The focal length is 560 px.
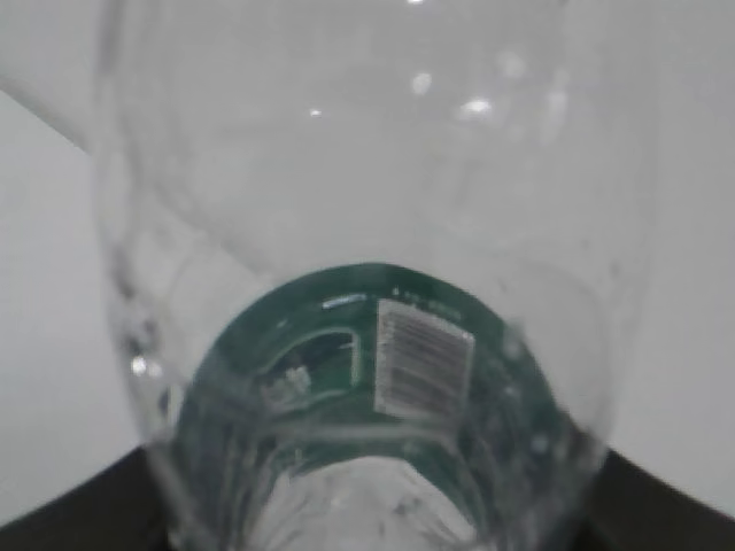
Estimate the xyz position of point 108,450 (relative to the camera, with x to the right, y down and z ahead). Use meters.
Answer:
(-0.124, 0.093, 0.269)

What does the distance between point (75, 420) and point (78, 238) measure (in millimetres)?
133

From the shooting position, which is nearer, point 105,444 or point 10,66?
point 105,444

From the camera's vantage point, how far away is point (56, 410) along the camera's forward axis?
0.277m

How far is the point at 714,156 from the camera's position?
0.990 ft

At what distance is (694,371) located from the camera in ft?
1.078

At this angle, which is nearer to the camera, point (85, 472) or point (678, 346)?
point (85, 472)

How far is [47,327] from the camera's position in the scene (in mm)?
322

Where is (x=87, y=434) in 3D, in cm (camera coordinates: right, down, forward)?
(-13.5, 8.6, 27.2)

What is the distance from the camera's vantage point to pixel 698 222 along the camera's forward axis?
311 mm

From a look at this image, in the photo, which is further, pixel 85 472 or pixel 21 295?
pixel 21 295

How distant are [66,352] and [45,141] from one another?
5.39 inches

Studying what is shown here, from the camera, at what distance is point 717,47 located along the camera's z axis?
29.1 centimetres

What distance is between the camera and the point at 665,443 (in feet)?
1.128

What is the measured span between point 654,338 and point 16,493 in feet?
1.091

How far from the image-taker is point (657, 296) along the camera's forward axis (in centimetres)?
32.9

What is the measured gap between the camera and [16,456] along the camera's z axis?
0.813 feet

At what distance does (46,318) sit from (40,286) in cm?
3.2

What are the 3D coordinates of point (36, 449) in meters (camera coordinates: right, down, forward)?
(-0.150, 0.087, 0.255)

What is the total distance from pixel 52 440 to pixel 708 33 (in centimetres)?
37.9

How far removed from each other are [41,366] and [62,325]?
0.121 ft
